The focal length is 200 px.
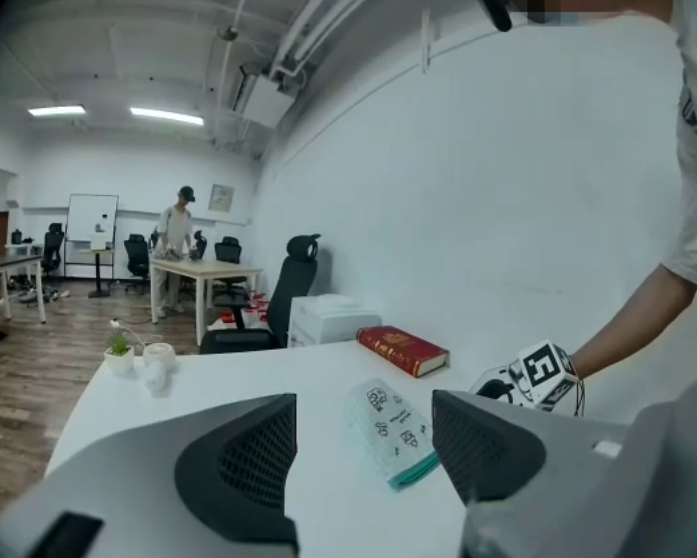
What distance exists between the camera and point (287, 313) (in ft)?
3.791

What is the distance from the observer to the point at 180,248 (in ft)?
7.639

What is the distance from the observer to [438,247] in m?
0.665

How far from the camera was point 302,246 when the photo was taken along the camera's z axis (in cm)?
120.9

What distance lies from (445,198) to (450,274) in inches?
10.86

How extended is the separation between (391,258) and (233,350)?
0.845 m

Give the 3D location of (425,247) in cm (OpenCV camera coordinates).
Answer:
(28.1, -11.9, 71.1)

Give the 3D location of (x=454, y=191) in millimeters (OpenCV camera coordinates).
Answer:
(360, -309, 619)

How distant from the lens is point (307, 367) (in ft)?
1.602

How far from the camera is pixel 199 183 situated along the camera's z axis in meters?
3.563

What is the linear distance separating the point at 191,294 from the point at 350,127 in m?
3.783

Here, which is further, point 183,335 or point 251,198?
point 251,198

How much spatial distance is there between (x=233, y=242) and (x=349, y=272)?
3.396m

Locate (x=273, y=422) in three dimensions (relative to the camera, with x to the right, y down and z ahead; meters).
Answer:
(-0.031, 0.056, 0.068)

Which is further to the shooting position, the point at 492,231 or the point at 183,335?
the point at 183,335

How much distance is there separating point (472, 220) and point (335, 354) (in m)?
0.599

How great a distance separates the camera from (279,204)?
7.796 feet

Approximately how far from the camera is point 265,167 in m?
3.616

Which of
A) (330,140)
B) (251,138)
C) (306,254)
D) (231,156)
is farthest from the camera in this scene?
(231,156)

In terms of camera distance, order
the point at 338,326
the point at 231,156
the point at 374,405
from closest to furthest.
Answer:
the point at 374,405 → the point at 338,326 → the point at 231,156

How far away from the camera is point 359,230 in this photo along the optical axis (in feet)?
3.418

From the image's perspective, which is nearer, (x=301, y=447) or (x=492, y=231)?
(x=301, y=447)

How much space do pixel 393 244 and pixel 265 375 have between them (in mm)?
678
